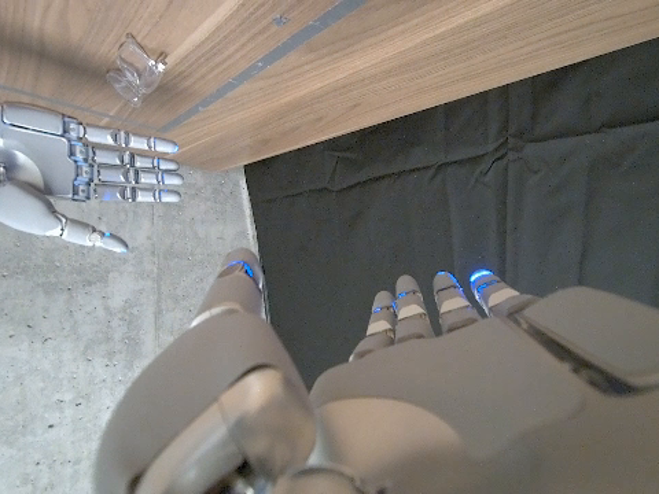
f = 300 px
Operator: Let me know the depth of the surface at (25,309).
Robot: 26.8 in
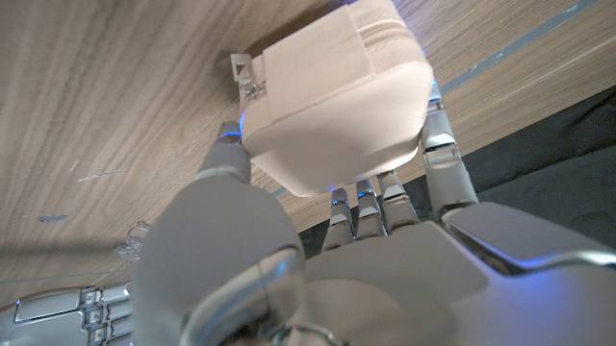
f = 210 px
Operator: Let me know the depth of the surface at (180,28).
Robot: 4.6 in
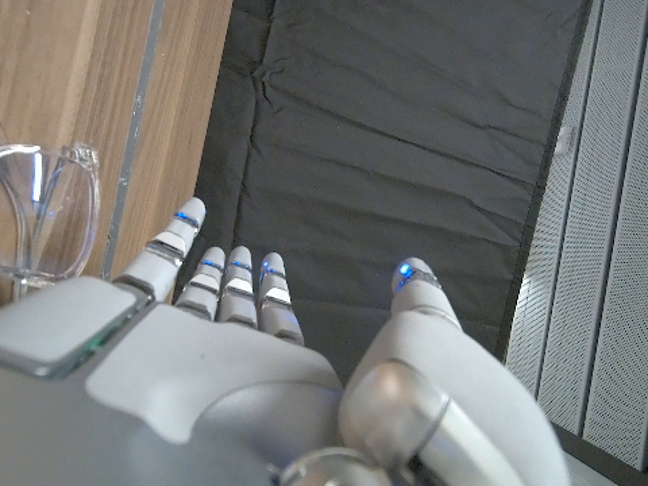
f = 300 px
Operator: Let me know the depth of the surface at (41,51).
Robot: 5.1 in
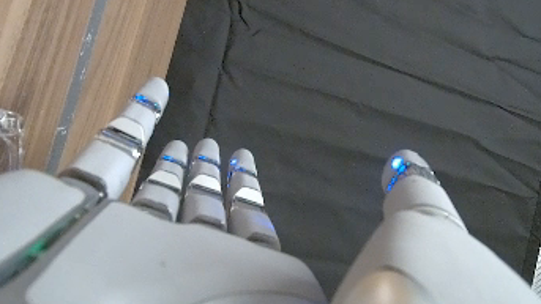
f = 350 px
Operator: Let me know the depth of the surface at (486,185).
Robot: 29.0 in
